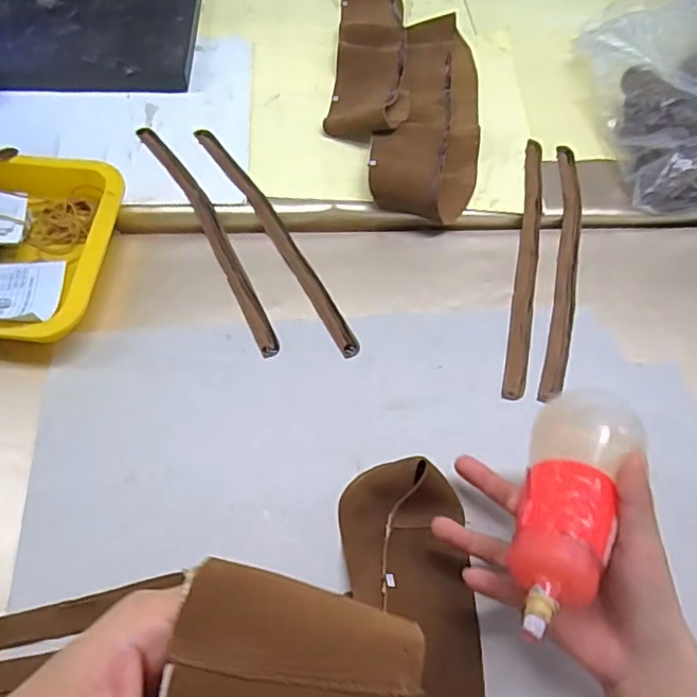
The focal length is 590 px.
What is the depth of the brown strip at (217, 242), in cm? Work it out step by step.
Edges: (151, 128), (278, 352)
Actual size ~ 25.2 cm
Apparent size = sqrt((278 - 151)**2 + (352 - 128)**2) = 257 px
Distance = focal length * actual size / apparent size = 590 * 25.2 / 257 = 57.9 cm
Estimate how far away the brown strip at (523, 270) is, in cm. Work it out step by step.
Edges: (539, 143), (512, 400)
Actual size ~ 24.7 cm
Apparent size = sqrt((539 - 512)**2 + (400 - 143)**2) = 258 px
Distance = focal length * actual size / apparent size = 590 * 24.7 / 258 = 56.5 cm
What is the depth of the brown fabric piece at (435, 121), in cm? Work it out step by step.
Edges: (451, 13), (430, 220)
Actual size ~ 23.1 cm
Apparent size = sqrt((451 - 430)**2 + (220 - 13)**2) = 208 px
Distance = focal length * actual size / apparent size = 590 * 23.1 / 208 = 65.5 cm
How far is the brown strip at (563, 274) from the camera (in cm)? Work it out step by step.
Edges: (569, 148), (550, 400)
Actual size ~ 24.1 cm
Apparent size = sqrt((569 - 550)**2 + (400 - 148)**2) = 253 px
Distance = focal length * actual size / apparent size = 590 * 24.1 / 253 = 56.2 cm
